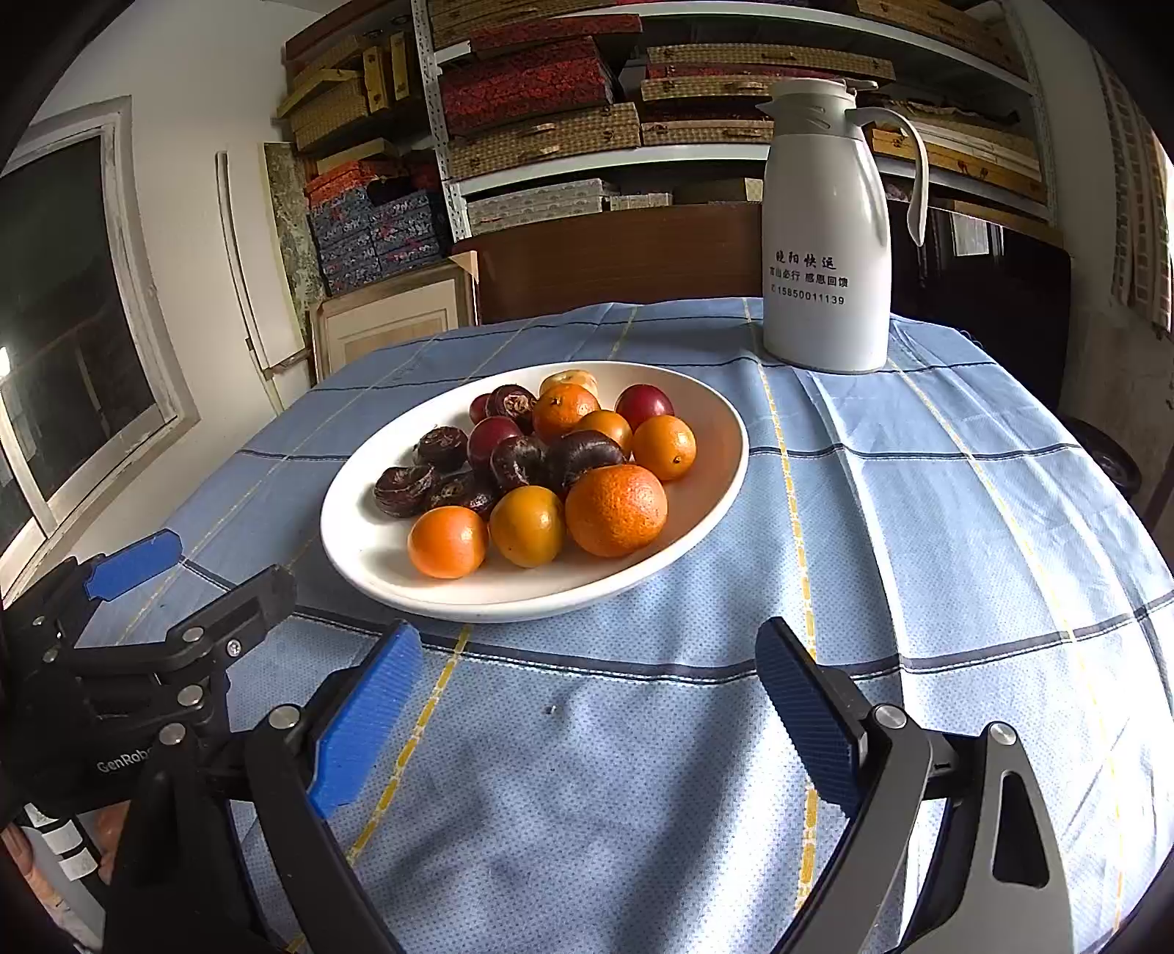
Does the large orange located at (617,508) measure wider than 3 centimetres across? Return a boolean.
True
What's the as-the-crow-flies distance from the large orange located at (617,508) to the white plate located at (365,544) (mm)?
~148 millimetres
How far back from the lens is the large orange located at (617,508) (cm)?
~19.0 centimetres
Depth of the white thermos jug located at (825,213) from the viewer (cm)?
~30.0 centimetres
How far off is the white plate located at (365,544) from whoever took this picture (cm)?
~23.3 centimetres
